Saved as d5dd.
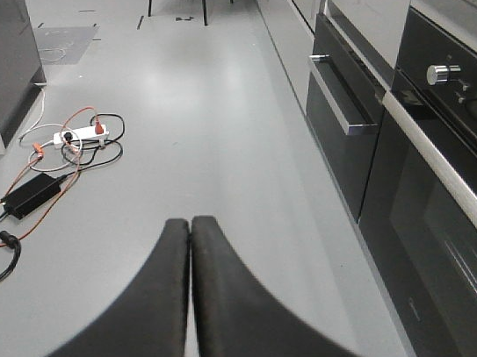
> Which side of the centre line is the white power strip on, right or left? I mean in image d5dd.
Left.
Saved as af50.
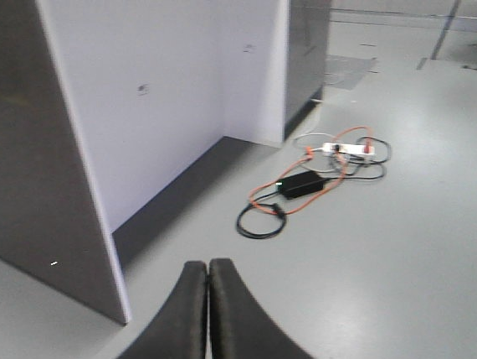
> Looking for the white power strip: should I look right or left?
Right.
